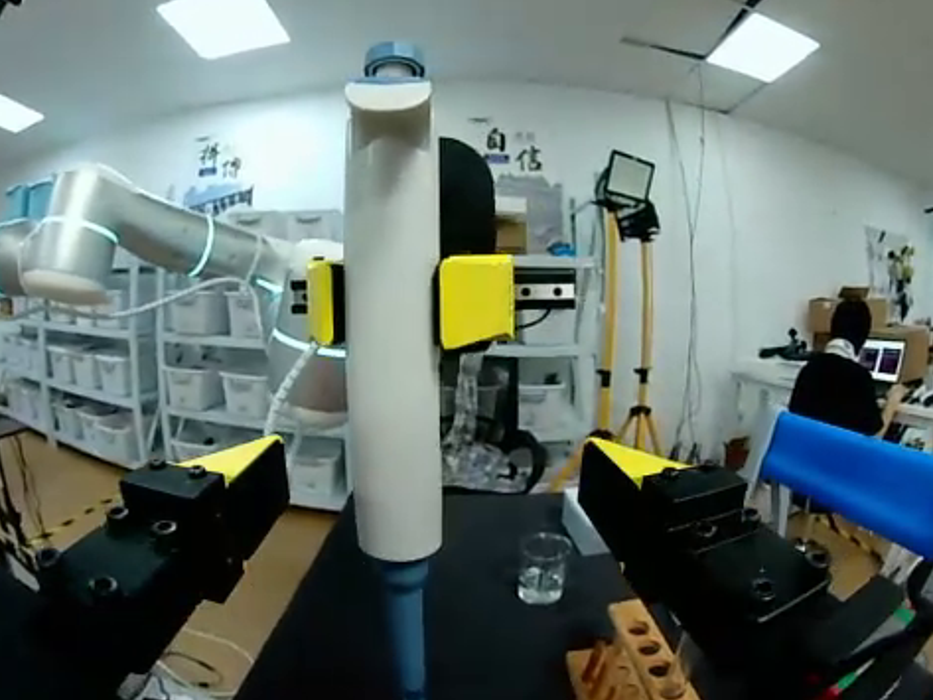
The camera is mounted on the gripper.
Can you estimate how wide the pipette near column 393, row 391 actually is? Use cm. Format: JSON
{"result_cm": 2.3}
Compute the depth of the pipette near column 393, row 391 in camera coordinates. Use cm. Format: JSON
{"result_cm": 9.8}
